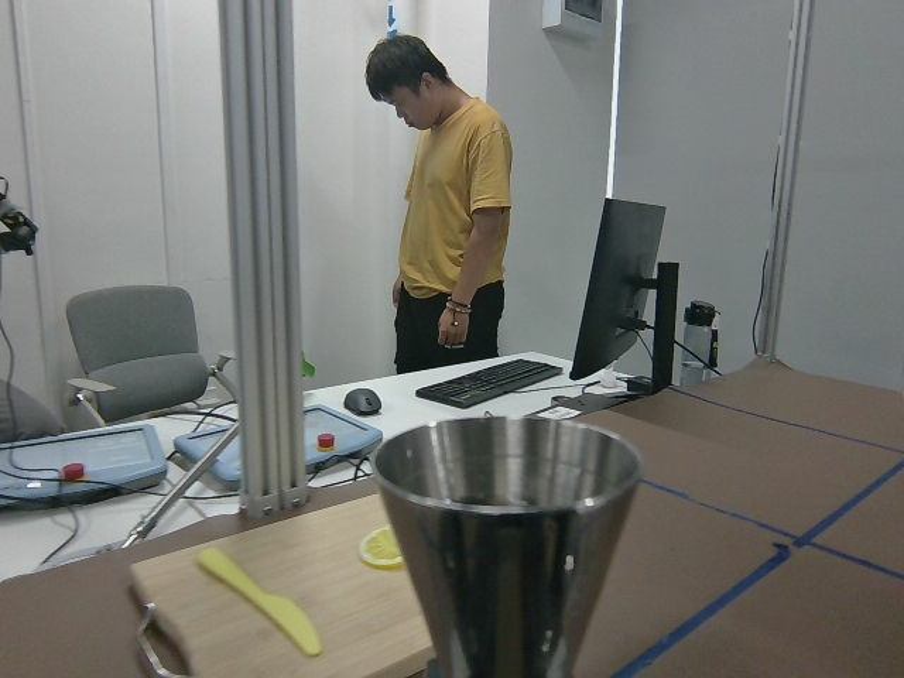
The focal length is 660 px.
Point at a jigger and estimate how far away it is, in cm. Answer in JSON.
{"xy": [547, 521], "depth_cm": 16.5}
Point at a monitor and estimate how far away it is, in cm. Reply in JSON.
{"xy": [626, 250], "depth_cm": 120.8}
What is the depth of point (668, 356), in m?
1.321
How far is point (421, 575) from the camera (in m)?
0.181
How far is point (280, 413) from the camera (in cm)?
67.3
